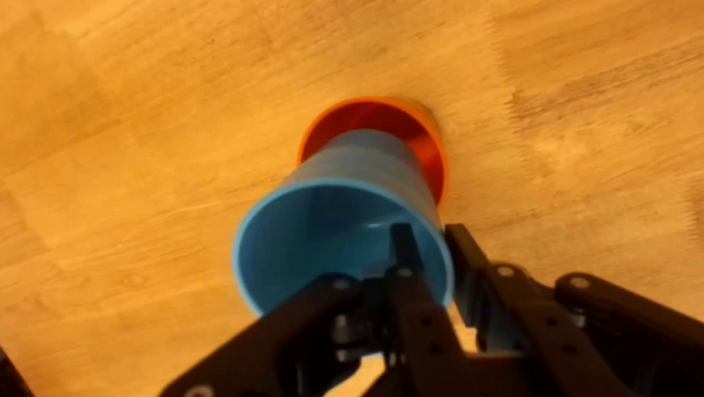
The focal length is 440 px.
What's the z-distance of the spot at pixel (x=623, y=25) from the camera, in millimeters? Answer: Somewhere near 247 mm.
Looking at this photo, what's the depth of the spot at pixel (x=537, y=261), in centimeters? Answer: The depth is 30.6 cm.
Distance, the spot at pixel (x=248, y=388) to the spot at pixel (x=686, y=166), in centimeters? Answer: Roughly 28.7 cm in a straight line.
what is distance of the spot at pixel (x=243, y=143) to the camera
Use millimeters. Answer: 335 mm.
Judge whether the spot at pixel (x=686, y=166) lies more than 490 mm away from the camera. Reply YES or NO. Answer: NO.
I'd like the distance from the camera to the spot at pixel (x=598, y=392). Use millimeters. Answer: 74 mm from the camera.
